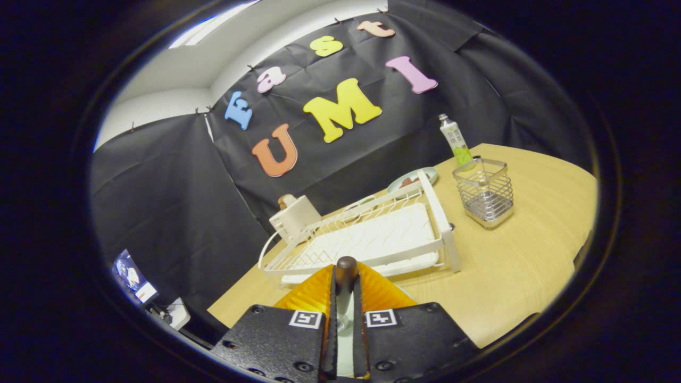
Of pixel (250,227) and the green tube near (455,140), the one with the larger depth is pixel (250,227).
